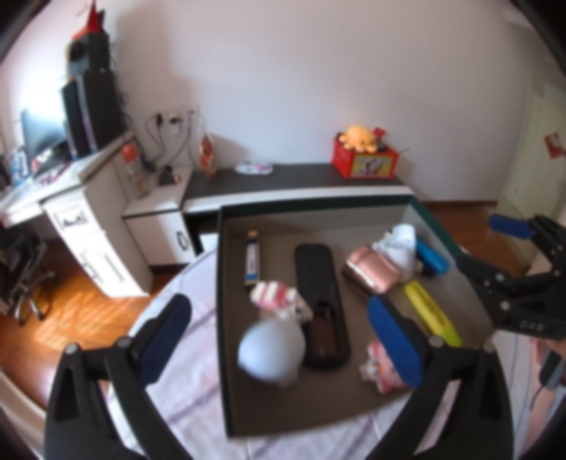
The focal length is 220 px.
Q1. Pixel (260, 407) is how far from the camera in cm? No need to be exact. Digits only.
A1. 14

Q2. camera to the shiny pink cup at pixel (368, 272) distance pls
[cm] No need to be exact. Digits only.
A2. 20

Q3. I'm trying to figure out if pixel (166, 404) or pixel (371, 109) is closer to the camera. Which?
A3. pixel (166, 404)

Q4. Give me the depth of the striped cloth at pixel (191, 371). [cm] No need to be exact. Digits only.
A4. 16

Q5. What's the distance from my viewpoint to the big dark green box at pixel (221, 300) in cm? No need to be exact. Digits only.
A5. 17

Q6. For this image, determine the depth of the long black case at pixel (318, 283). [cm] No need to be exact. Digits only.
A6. 22

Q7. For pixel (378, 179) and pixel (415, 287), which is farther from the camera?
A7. pixel (378, 179)

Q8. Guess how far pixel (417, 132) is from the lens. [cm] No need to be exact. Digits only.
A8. 115

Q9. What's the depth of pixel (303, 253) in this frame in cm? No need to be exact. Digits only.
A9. 25

